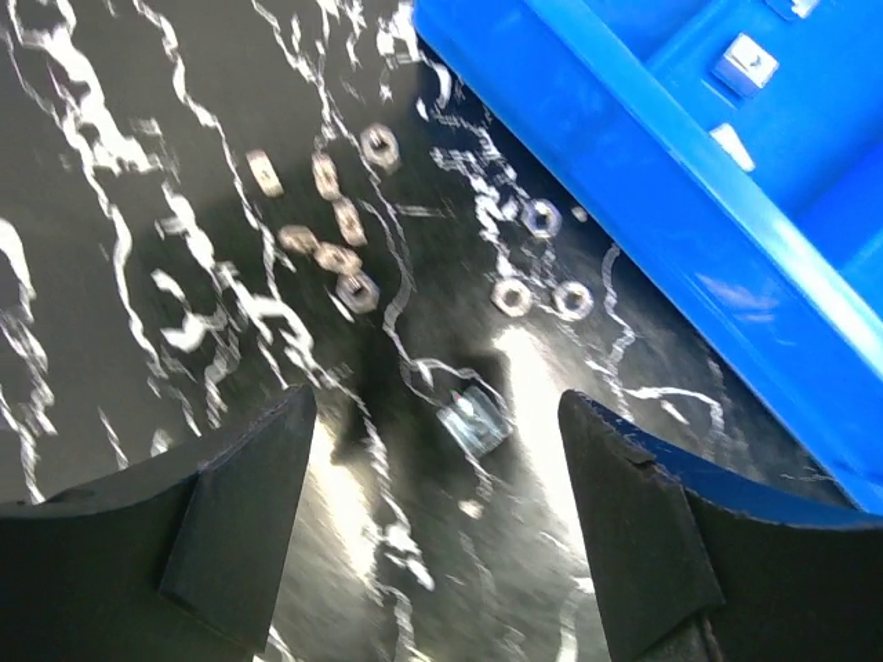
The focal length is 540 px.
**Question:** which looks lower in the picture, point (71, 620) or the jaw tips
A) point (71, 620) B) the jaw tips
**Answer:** A

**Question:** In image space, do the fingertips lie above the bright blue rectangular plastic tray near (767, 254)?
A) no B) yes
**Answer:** A

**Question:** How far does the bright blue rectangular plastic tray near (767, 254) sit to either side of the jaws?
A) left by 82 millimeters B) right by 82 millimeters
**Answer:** B

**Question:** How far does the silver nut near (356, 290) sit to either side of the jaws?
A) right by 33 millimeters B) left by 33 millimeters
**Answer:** B

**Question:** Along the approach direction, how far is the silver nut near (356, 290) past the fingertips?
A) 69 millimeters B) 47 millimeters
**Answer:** A

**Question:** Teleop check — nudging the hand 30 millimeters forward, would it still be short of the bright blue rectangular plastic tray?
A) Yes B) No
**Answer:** B

